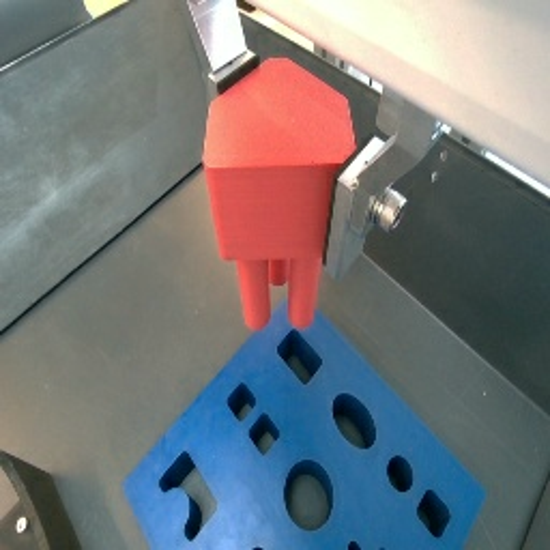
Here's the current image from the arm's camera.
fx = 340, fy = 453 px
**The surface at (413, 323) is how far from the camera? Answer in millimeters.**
around 411 millimeters

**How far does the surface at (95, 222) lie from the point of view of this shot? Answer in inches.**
around 18.7 inches

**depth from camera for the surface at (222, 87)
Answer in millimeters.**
around 126 millimeters

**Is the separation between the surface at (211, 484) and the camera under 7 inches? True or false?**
false

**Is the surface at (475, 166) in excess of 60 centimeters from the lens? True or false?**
false

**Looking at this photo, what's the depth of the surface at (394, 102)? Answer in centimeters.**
around 9.5 centimeters

